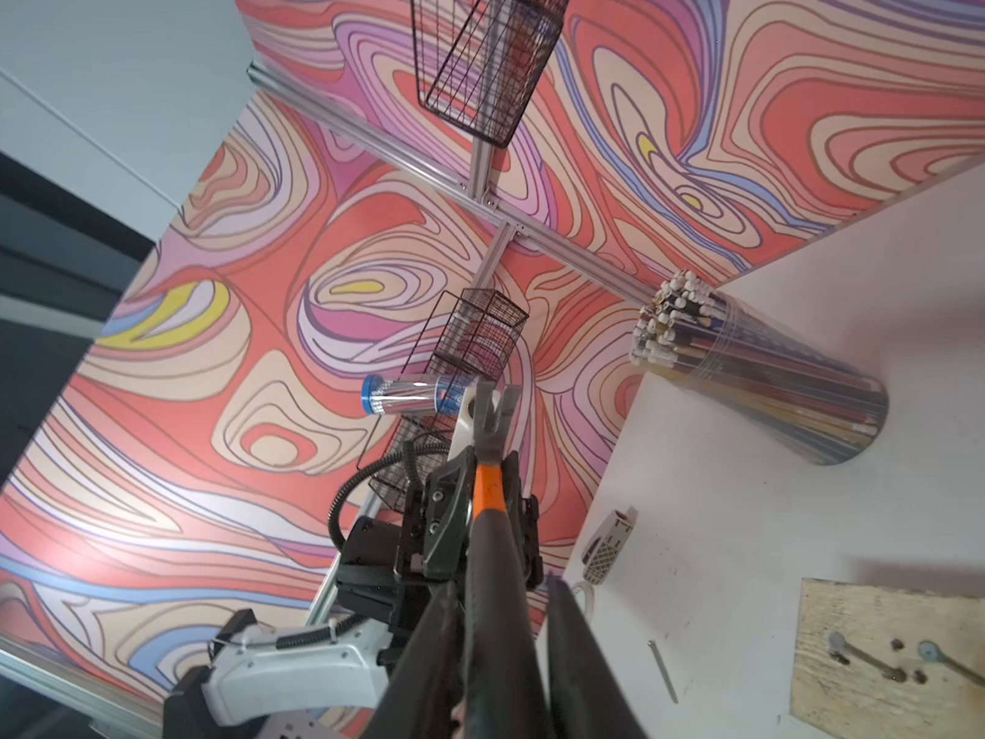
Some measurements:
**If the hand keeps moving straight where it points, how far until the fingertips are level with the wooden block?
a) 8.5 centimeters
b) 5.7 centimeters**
b) 5.7 centimeters

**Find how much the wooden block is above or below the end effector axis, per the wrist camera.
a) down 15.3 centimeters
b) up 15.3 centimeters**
a) down 15.3 centimeters

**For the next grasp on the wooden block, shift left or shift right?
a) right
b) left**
a) right

